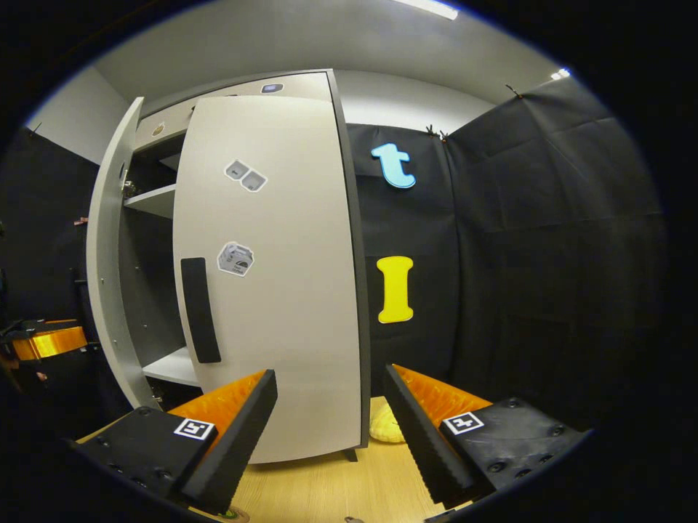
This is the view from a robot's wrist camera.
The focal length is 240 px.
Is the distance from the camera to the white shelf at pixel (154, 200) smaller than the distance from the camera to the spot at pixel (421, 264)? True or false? True.
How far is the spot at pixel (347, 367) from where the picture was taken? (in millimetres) 350mm.
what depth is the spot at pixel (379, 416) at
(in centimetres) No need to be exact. 56cm.
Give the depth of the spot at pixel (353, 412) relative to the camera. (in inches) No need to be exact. 14in.
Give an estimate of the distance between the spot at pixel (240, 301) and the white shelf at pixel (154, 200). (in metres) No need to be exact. 0.35m.
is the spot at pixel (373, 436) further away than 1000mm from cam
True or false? False.
